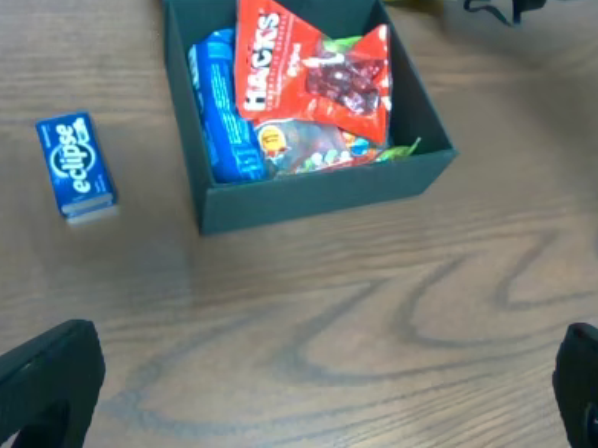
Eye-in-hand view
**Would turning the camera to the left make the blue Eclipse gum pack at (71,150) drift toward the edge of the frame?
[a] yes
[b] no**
[b] no

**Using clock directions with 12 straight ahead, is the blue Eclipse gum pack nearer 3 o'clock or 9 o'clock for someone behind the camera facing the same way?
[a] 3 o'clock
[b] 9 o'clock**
[b] 9 o'clock

